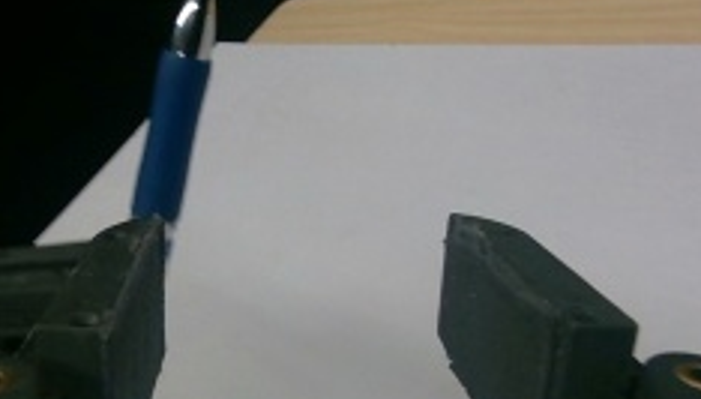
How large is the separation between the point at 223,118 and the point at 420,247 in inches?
8.99

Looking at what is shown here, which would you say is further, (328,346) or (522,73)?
(522,73)

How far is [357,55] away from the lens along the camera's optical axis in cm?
46.4

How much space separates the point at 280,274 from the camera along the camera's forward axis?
13.66 inches

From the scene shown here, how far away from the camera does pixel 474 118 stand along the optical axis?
369mm

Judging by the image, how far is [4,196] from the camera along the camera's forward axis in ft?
3.49

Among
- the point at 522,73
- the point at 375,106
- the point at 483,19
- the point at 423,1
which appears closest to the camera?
the point at 522,73

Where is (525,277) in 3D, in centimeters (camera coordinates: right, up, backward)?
(1.8, -0.8, -7.2)

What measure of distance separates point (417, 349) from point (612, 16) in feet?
0.80

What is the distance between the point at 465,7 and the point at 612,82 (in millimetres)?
165

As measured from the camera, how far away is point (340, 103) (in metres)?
0.43

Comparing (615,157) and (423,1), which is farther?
(423,1)

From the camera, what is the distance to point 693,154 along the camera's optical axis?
0.29 m

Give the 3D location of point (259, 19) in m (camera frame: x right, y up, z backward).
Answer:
(-0.215, 0.415, -1.505)

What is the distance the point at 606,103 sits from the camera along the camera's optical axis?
0.34 m

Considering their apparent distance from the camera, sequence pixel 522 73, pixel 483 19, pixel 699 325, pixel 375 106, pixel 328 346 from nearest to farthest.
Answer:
pixel 699 325 → pixel 328 346 → pixel 522 73 → pixel 375 106 → pixel 483 19

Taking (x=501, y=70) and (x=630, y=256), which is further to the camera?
(x=501, y=70)

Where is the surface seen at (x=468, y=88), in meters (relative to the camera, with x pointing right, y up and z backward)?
(0.065, 0.063, -0.388)

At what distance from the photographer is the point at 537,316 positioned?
69mm

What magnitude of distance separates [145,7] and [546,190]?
1136 mm

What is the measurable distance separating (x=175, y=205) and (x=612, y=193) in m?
0.21

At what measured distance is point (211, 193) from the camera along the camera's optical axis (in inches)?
16.81

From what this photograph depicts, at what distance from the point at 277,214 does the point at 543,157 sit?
14.8 centimetres
